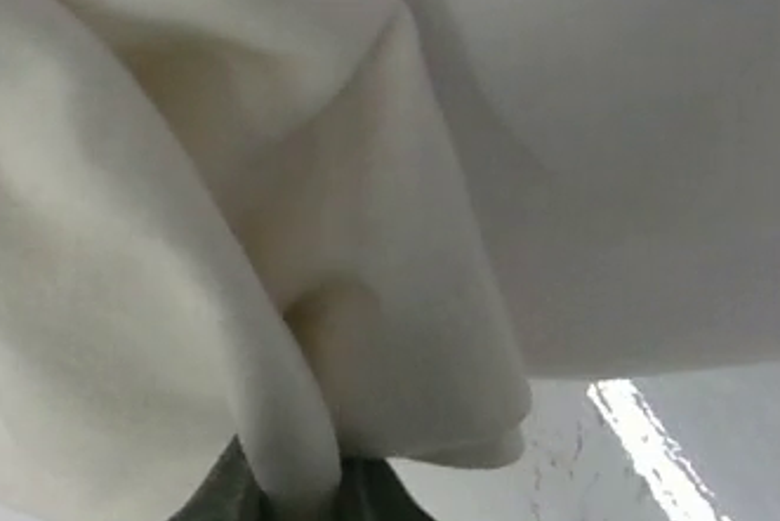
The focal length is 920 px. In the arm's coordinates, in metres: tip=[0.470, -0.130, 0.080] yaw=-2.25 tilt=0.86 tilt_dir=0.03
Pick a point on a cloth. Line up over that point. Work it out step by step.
Cloth: pixel (156, 189)
Going straight down, the gripper lands at: (490, 356)
Error right in the image ≈ -0.002 m
Error up in the image ≈ 0.045 m
Image right, in the arm's axes = (cos(yaw), sin(yaw)) = (cos(-2.25), sin(-2.25)) = (-0.628, -0.778)
Image up, in the arm's axes = (-sin(yaw), cos(yaw)) = (0.778, -0.628)
Move = error right · image right + error up · image up = -0.002 · (-0.628, -0.778) + 0.045 · (0.778, -0.628) = (0.036, -0.027) m
Goal = tip + move = (0.470, -0.130) + (0.036, -0.027) = (0.506, -0.157) m
Length of the move = √(0.036² + (-0.027)²) = 0.045 m
Lined up already (within 0.02 m)? 0.045 ≥ 0.02, so no
